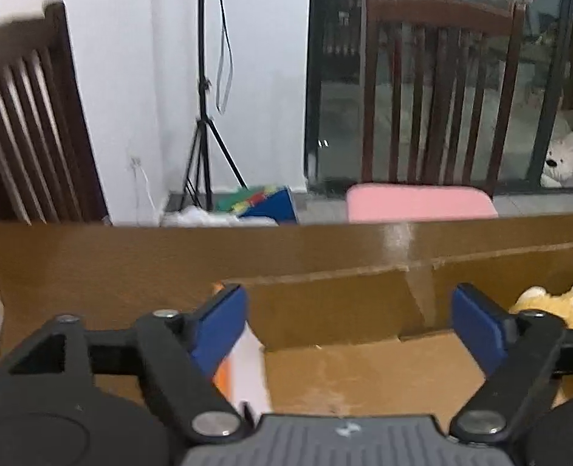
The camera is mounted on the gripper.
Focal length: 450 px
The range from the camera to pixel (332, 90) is one hundred eighty-six centimetres.
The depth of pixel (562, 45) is one hundred sixty-five centimetres.
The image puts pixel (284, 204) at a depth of one hundred fifty-five centimetres.
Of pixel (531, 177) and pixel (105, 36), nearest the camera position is pixel (105, 36).
